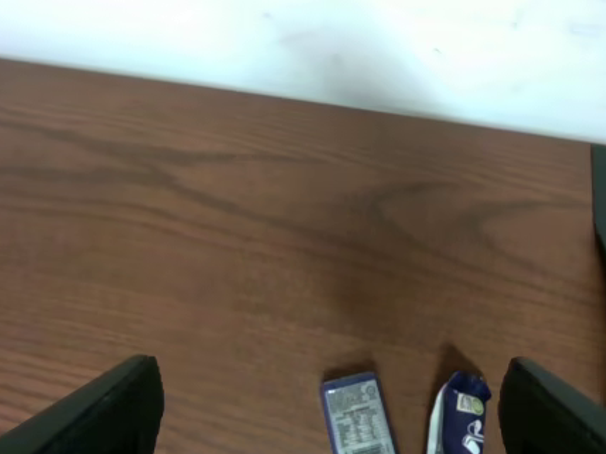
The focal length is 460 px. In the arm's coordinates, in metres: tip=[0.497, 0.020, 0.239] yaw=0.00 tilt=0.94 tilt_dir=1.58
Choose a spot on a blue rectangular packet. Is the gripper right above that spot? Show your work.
Blue rectangular packet: pixel (455, 449)
Spot straight below the gripper: (327, 433)
Gap right in the picture ≈ 0.079 m
Gap up in the picture ≈ -0.009 m
Picture right, in the arm's axes = (cos(yaw), sin(yaw)) = (cos(0.00), sin(0.00)) = (1.000, 0.000)
Picture up, in the arm's axes = (-sin(yaw), cos(yaw)) = (0.000, 1.000)
Move = gap right * picture right + gap up * picture up = 0.079 * (1.000, 0.000) + (-0.009) * (0.000, 1.000) = (0.079, -0.009) m
Target = tip + move = (0.497, 0.020) + (0.079, -0.009) = (0.576, 0.011) m
Distance to move = sqrt(0.079^2 + (-0.009)^2) = 0.080 m
Lined up (within 0.02 m)? 0.080 >= 0.02, so no
